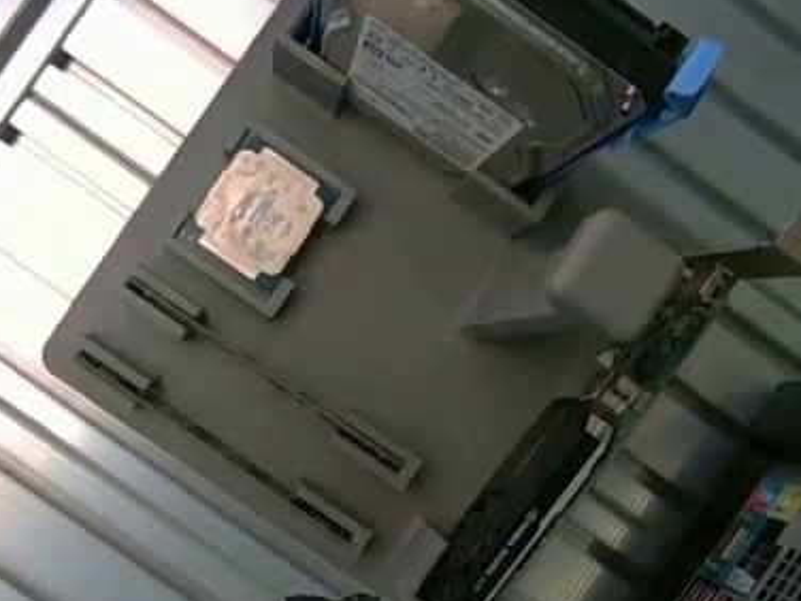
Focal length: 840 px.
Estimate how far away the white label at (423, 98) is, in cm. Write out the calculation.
Physical size ~ 6.2 cm
Edges: (355, 49), (498, 151)
Size in pixels = sqrt((498 - 355)**2 + (151 - 49)**2) = 176 px
Depth = focal length * physical size / size in pixels = 840 * 6.2 / 176 = 29.6 cm
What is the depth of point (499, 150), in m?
0.30
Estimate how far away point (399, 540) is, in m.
0.36
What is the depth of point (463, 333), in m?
0.36
